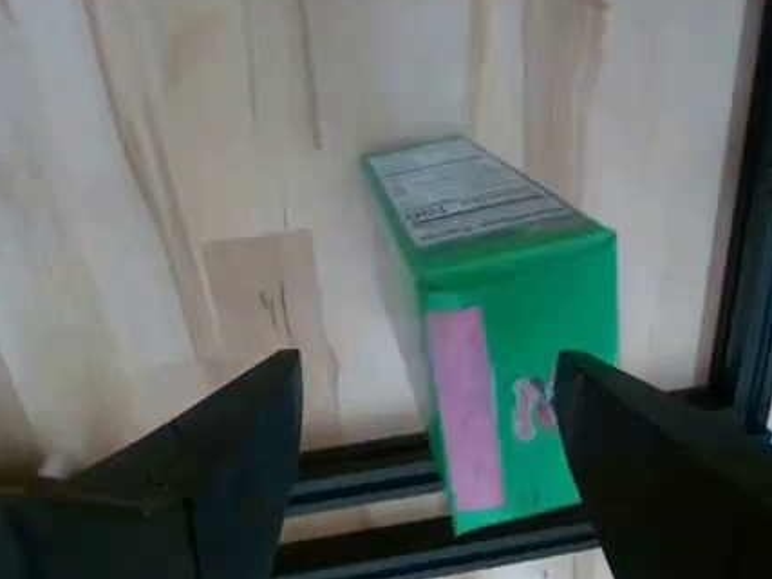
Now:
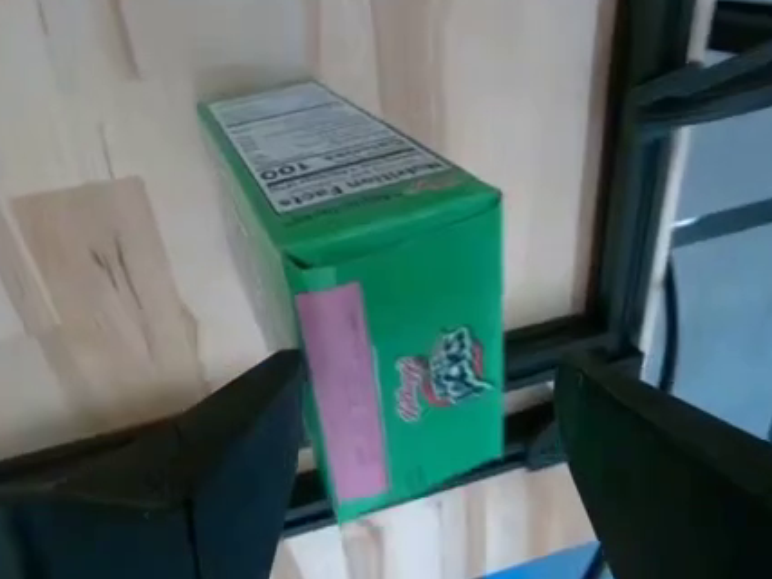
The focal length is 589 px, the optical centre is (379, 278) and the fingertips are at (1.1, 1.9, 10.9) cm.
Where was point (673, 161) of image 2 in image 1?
out of view
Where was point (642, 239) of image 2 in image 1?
out of view
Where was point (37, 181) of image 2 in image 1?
[226, 231]
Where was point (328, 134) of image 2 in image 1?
[469, 183]
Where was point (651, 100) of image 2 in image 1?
out of view
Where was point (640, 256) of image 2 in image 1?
[770, 334]
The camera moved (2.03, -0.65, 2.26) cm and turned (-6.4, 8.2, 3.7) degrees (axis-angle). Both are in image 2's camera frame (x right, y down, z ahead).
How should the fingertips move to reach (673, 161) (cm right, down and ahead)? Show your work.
Same point in image 1: out of view, so can't triangulate
Estimated depth: about 24.9 cm
Right of the camera = (x - centre x) * depth / focal length = (673 - 379) * 24.9 / 589 = 12.4 cm
Down from the camera = (y - centre y) * depth / focal length = (161 - 278) * 24.9 / 589 = -4.9 cm
Offset = (right, down, depth) - fingertips = (12.4, -4.9, 24.9) - (1.1, 1.9, 10.9) = (11.3, -6.8, 14.0) cm
Between the fingers? no
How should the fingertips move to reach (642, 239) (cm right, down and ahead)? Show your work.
Same point in image 1: out of view, so can't triangulate
Estimated depth: about 26.5 cm
Right of the camera = (x - centre x) * depth / focal length = (642 - 379) * 26.5 / 589 = 11.8 cm
Down from the camera = (y - centre y) * depth / focal length = (239 - 278) * 26.5 / 589 = -1.8 cm
Offset = (right, down, depth) - fingertips = (11.8, -1.8, 26.5) - (1.1, 1.9, 10.9) = (10.7, -3.7, 15.6) cm
Between the fingers? no
